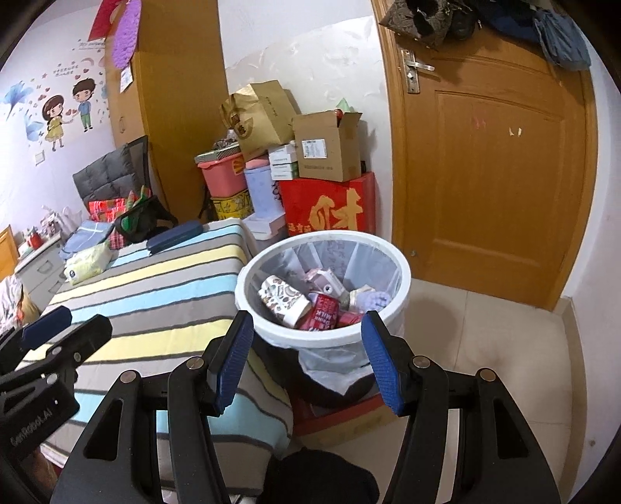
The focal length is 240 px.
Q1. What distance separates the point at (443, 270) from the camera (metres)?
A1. 0.920 metres

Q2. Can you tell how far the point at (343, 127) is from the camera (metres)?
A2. 0.737 metres

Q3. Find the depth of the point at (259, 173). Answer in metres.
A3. 1.038 metres

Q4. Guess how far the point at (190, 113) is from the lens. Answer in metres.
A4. 0.982 metres

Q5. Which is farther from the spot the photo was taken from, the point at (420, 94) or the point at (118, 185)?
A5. the point at (118, 185)

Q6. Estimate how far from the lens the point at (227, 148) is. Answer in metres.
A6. 1.013 metres

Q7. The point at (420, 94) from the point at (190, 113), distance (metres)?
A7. 1.086 metres

